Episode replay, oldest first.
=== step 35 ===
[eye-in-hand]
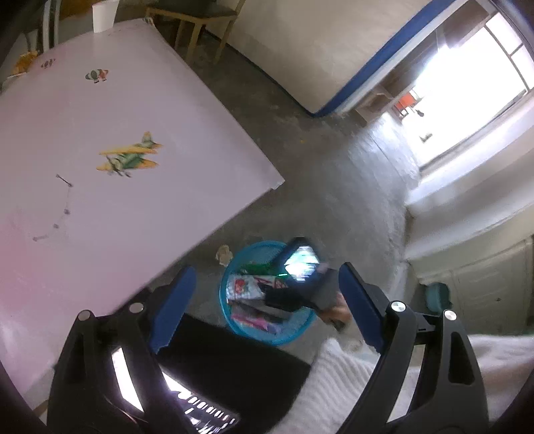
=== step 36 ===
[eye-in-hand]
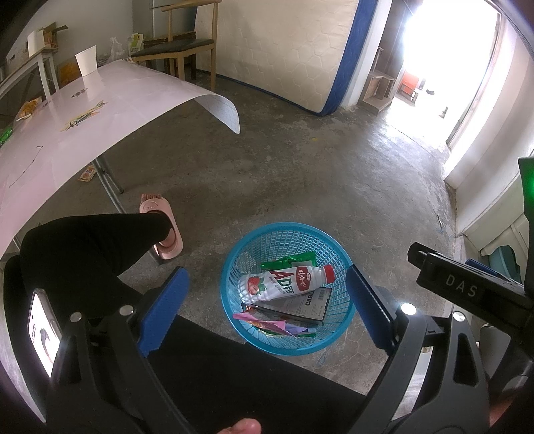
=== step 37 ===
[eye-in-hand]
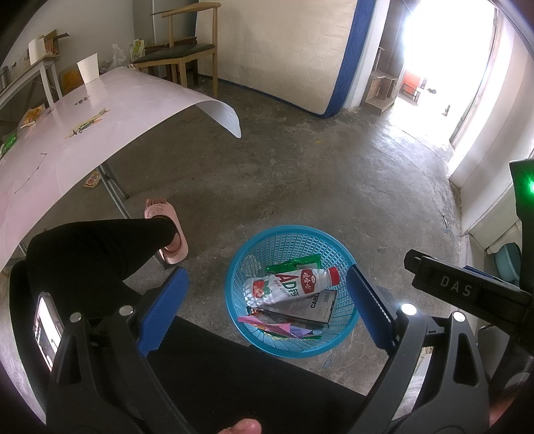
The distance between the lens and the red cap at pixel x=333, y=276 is 14.7 inches.
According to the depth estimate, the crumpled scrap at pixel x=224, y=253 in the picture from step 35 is 24.9 inches from the camera.
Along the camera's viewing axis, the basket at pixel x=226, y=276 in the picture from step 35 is 16.0 inches out.
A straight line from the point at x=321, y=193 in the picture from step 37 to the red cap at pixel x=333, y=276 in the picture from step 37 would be 17.0 inches long.
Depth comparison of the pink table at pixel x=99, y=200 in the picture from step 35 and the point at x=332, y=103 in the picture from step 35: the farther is the point at x=332, y=103 in the picture from step 35.
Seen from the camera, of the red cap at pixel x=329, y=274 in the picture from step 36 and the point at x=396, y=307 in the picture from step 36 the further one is the red cap at pixel x=329, y=274 in the picture from step 36.
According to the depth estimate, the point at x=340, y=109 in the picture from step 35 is 51.0 inches from the camera.
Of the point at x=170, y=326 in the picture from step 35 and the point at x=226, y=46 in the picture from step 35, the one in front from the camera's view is the point at x=170, y=326 in the picture from step 35.
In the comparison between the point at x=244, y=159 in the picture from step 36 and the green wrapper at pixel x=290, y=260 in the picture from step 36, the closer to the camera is the green wrapper at pixel x=290, y=260 in the picture from step 36.
